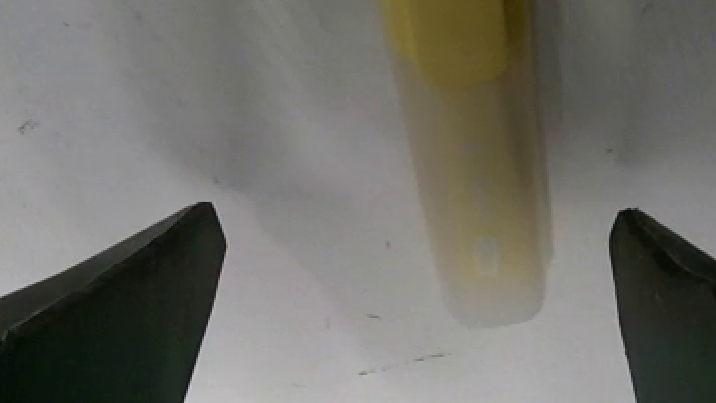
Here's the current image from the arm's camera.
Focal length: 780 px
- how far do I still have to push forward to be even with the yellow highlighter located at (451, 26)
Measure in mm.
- 7 mm.
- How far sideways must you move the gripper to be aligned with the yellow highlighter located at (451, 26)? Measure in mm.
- Right by 7 mm.
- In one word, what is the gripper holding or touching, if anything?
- Nothing
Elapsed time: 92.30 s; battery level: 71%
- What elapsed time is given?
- The elapsed time is 92.30 s.
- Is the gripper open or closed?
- The gripper is open.
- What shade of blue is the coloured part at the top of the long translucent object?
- It's yellow, not blue.
